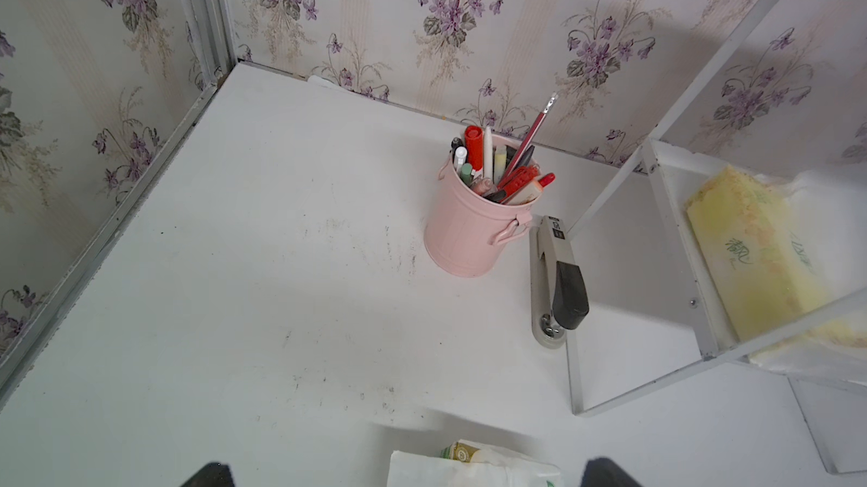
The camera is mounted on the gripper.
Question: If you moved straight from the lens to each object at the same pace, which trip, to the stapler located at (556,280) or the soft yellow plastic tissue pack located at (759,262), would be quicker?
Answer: the soft yellow plastic tissue pack

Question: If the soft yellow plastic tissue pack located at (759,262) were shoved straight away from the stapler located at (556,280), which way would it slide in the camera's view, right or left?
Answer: right

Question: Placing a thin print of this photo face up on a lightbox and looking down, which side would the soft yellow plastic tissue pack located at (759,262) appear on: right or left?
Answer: right

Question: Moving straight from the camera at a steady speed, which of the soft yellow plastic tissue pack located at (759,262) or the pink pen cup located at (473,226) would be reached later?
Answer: the pink pen cup

